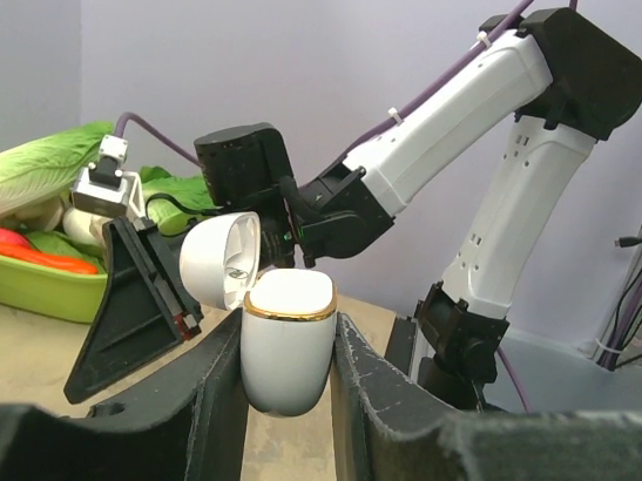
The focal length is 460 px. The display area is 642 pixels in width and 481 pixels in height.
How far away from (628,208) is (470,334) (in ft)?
1.331

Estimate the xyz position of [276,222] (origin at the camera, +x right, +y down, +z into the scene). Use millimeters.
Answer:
(-37, -15, 381)

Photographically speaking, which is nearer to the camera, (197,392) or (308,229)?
(197,392)

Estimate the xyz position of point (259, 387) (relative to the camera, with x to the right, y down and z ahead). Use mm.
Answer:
(-14, 34, 104)

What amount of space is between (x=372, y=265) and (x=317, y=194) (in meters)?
0.446

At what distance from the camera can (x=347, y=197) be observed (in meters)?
0.374

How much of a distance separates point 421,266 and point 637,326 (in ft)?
1.128

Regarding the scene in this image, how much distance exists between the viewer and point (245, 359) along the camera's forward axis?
10.6 cm

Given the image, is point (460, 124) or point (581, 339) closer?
point (460, 124)

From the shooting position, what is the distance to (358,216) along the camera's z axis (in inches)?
14.66

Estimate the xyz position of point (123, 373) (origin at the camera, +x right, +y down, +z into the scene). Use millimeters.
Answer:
(-131, 89, 300)

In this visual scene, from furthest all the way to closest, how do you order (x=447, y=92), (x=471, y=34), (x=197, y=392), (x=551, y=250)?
(x=551, y=250), (x=471, y=34), (x=447, y=92), (x=197, y=392)

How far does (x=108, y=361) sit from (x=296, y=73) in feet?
1.965

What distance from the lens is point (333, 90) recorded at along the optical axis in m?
0.758

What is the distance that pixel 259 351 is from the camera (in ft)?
0.338

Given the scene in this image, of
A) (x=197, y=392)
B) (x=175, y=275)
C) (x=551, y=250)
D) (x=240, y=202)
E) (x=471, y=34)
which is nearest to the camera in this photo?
(x=197, y=392)

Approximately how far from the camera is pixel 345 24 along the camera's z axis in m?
0.724

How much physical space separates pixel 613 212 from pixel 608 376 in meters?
0.250

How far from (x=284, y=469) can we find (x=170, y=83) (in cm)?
69.3

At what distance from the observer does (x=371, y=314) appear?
75.2 centimetres

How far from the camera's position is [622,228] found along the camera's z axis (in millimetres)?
692

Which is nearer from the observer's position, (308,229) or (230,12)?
(308,229)

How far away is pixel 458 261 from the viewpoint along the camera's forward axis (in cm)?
48.0
